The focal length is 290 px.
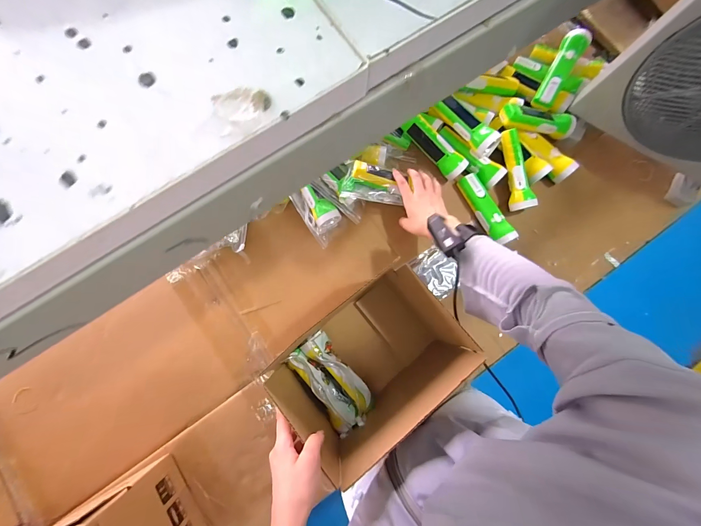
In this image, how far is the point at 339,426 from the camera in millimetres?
511

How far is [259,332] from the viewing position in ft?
1.93

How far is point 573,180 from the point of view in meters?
0.66

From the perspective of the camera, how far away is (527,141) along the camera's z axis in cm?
65.1

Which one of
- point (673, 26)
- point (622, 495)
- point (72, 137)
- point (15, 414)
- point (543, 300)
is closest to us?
point (72, 137)

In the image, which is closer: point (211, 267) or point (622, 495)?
point (622, 495)

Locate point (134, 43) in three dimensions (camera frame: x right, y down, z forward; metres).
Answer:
(-0.084, -0.085, 0.115)

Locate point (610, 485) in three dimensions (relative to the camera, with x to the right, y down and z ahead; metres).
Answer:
(0.164, 0.140, 0.186)

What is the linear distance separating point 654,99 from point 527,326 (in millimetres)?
584

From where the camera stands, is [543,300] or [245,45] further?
[543,300]

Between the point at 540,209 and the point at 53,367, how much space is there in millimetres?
1027

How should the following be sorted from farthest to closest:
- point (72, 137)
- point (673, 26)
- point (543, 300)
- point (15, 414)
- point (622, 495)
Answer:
point (15, 414) > point (673, 26) > point (543, 300) > point (622, 495) > point (72, 137)

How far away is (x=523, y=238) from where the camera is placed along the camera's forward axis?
0.68 metres

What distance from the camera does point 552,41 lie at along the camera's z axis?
2.336 feet

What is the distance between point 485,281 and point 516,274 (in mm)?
50

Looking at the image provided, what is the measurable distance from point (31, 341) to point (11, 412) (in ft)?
2.26

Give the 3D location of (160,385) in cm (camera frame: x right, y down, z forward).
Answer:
(-39.4, 25.5, 61.1)

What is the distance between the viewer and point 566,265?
0.64m

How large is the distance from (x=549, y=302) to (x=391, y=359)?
322mm

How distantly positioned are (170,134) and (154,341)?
2.087ft

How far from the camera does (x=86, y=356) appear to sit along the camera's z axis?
55.4 centimetres

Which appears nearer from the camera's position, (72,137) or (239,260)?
(72,137)

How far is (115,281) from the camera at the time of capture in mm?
134
